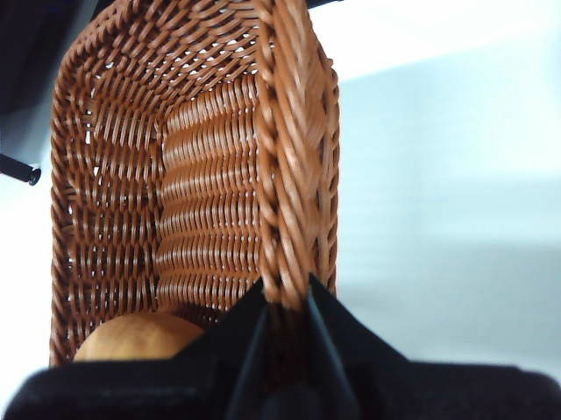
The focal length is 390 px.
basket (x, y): (202, 175)
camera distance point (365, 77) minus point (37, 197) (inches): -9
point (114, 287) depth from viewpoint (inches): 10
